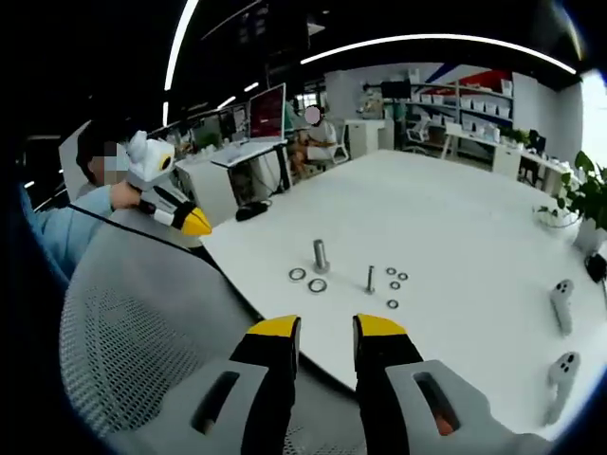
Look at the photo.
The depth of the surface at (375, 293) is 12.8 in.
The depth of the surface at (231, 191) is 83.4 in.
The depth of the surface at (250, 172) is 86.3 in.
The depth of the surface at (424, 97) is 151.5 in.
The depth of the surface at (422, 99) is 153.9 in.
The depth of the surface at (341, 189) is 28.5 in.
